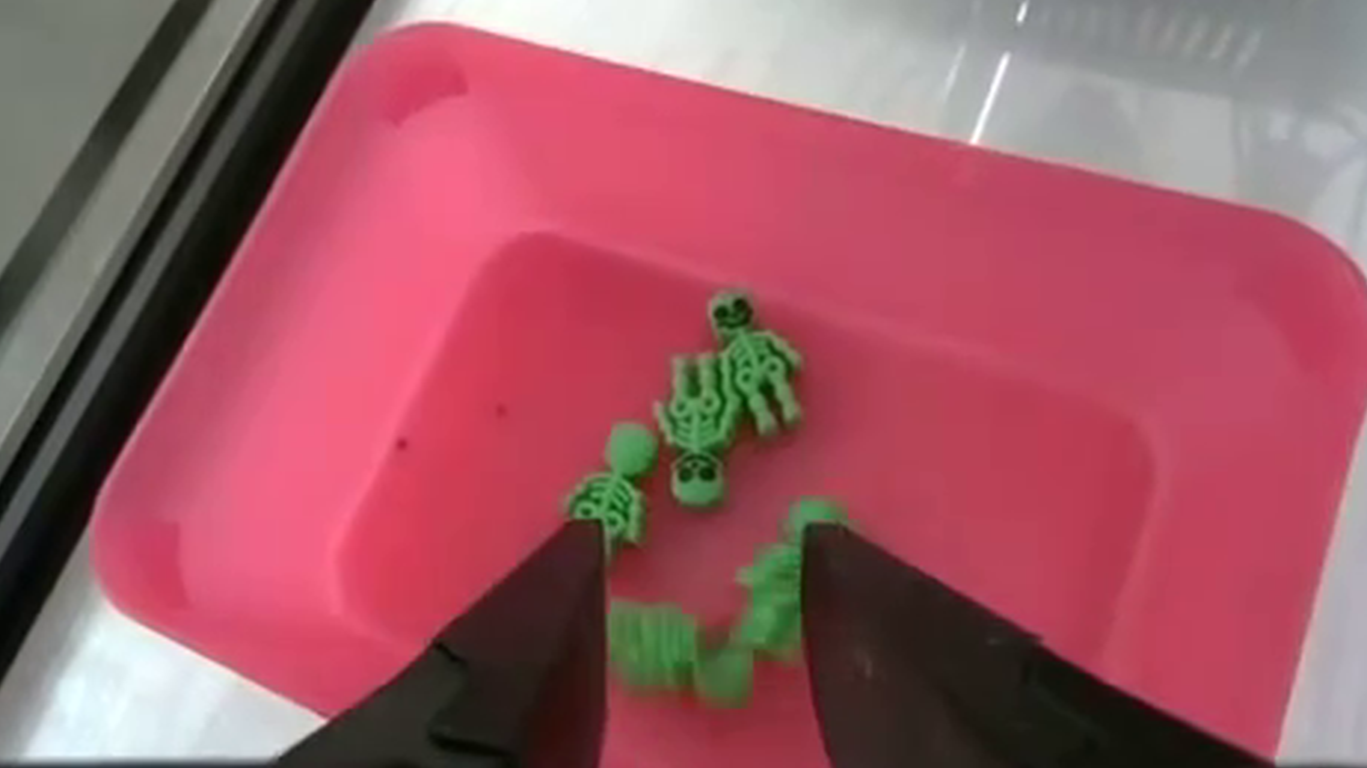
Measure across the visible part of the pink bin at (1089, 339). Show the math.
Actual size ~ 18.4 cm
Opposite edges: (200, 326), (1316, 581)
Size in pixels = sqrt((1316 - 200)**2 + (581 - 326)**2) = 1145 px
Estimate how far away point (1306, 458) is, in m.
0.139
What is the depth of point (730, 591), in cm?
20.5
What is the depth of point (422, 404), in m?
0.237
